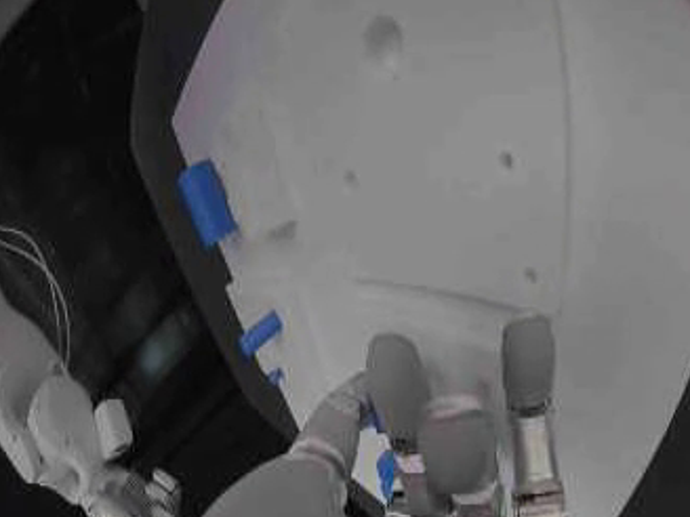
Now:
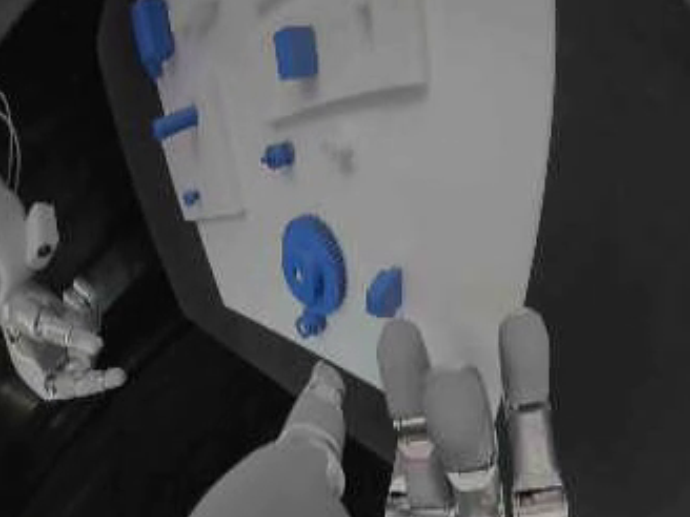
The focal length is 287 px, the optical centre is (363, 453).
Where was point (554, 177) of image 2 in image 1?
out of view
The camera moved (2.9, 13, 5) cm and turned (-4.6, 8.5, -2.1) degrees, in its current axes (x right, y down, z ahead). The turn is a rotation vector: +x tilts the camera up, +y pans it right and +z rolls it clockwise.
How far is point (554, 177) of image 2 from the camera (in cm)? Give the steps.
In image 1: out of view, so can't triangulate
Depth by eye ≈ 9.1 cm
